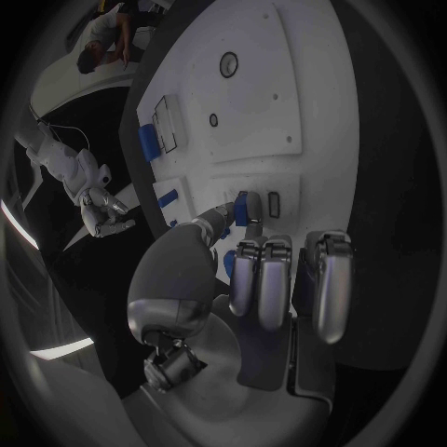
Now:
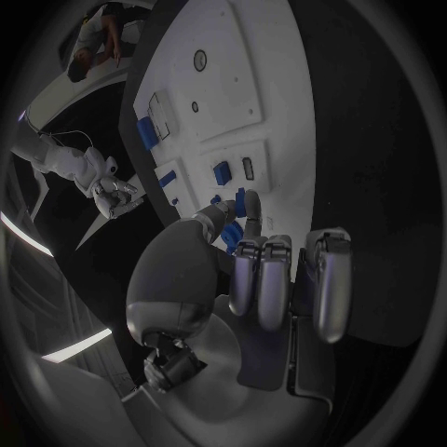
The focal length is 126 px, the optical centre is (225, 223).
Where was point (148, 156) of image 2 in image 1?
[147, 169]
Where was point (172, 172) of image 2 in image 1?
[174, 192]
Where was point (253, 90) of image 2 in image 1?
[296, 114]
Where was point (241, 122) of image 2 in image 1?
[275, 149]
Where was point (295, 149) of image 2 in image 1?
[332, 190]
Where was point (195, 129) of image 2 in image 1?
[209, 147]
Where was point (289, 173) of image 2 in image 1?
[320, 215]
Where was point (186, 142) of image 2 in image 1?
[195, 161]
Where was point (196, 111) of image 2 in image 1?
[214, 125]
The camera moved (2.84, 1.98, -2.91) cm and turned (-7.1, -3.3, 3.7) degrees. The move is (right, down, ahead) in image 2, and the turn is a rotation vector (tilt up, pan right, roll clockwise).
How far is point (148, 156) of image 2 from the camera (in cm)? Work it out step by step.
Same point in image 1: (147, 169)
Lens distortion: too large to triangulate
Estimated depth ~ 35.9 cm
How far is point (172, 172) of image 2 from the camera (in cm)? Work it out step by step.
Same point in image 1: (174, 192)
Lens distortion: too large to triangulate
Estimated depth ~ 25.3 cm
